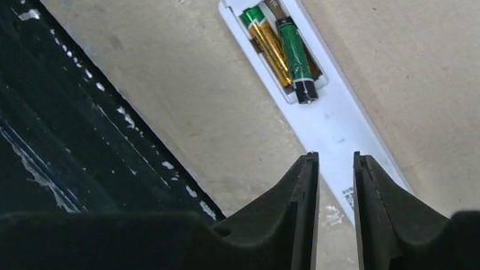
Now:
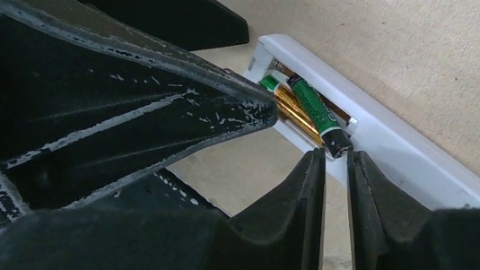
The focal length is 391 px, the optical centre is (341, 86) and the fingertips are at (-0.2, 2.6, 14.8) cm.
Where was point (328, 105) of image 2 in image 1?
[307, 55]
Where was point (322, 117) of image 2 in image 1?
[300, 67]
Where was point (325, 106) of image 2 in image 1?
[305, 57]
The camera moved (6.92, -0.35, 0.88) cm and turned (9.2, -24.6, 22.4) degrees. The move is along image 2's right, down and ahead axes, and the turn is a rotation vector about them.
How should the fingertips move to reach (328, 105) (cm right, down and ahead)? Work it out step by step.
In image 1: (307, 55)
Lens distortion: small
Without the rotation = (307, 55) rotated by (-9.2, 24.6, -22.4) degrees = (479, 99)
Parallax in x = 479 − 328 = 151 px
Pixels from centre = 479 − 341 = 138 px
Depth = (focal length × move right − pixels from centre × move ahead) ÷ parallax = (391 × 6.92 − 138 × 0.88) ÷ 151 = (2705.72 − 121.44) ÷ 151 = 2584.28 ÷ 151 = 17.1 cm
Right of the camera = (x − centre x) × depth ÷ focal length = (328 − 341) × 17.1 ÷ 391 = -0.6 cm
Down from the camera = (y − centre y) × depth ÷ focal length = (105 − 86) × 17.1 ÷ 391 = 0.8 cm
From the fingertips = (right, down, depth) − fingertips = (-0.6, 0.8, 17.1) − (-0.2, 2.6, 14.8) = (-0.4, -1.8, 2.3) cm
Between the fingers? no
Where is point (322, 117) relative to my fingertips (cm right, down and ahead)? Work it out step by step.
In image 1: (300, 67)
Lens distortion: small
Without the rotation = (300, 67) rotated by (-9.2, 24.6, -22.4) degrees = (477, 114)
Parallax in x = 477 − 322 = 155 px
Pixels from centre = 477 − 341 = 136 px
Depth = (focal length × move right − pixels from centre × move ahead) ÷ parallax = (391 × 6.92 − 136 × 0.88) ÷ 155 = (2705.72 − 119.68) ÷ 155 = 2586.04 ÷ 155 = 16.7 cm
Right of the camera = (x − centre x) × depth ÷ focal length = (322 − 341) × 16.7 ÷ 391 = -0.8 cm
Down from the camera = (y − centre y) × depth ÷ focal length = (117 − 86) × 16.7 ÷ 391 = 1.3 cm
From the fingertips = (right, down, depth) − fingertips = (-0.8, 1.3, 16.7) − (-0.2, 2.6, 14.8) = (-0.6, -1.3, 1.9) cm
Between the fingers? no
